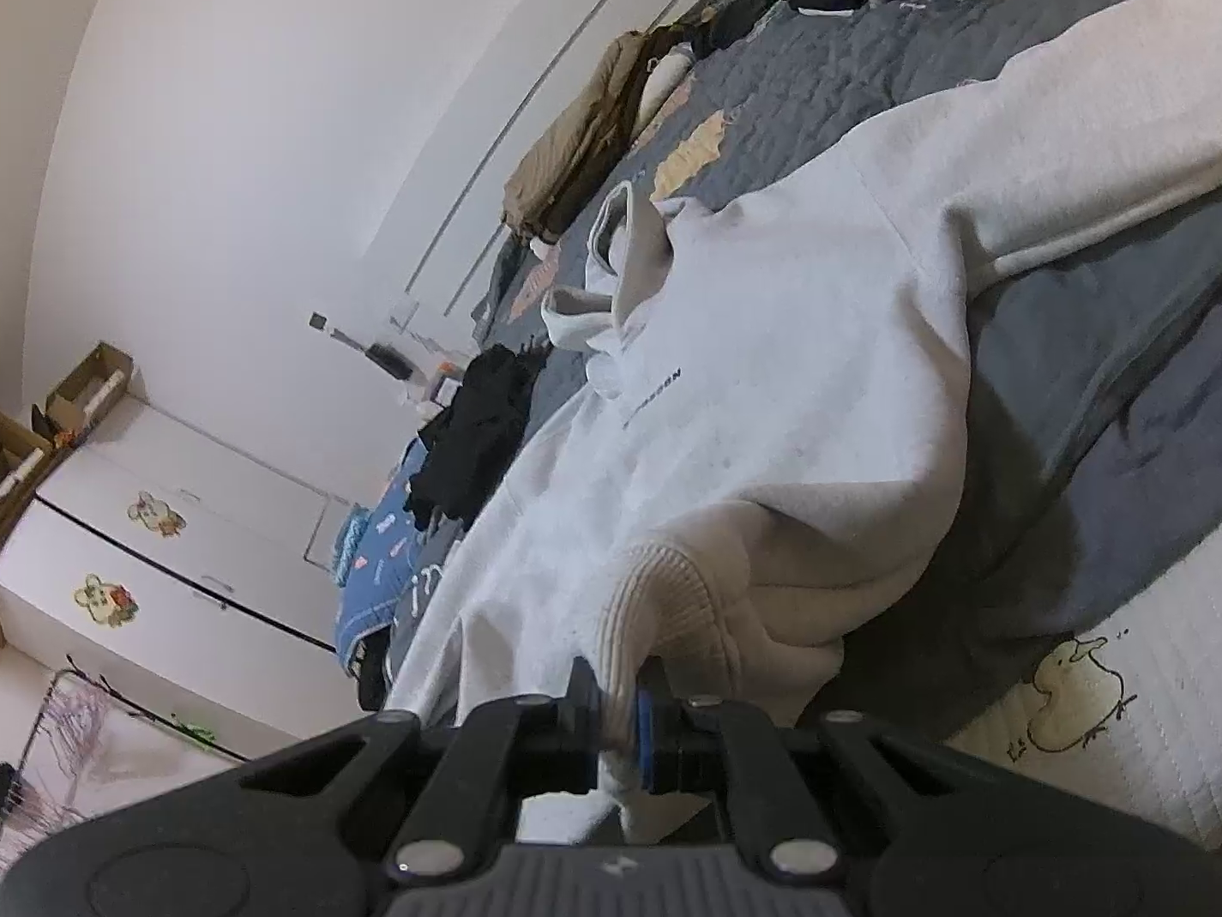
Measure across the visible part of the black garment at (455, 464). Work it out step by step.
Physical size ≈ 35.3 cm
Endpoints: (419, 530), (517, 354)
Size in the image = √((517 - 419)² + (530 - 354)²) = 201 px
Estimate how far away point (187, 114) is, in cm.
149.8
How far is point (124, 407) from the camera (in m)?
2.21
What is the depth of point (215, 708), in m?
1.86
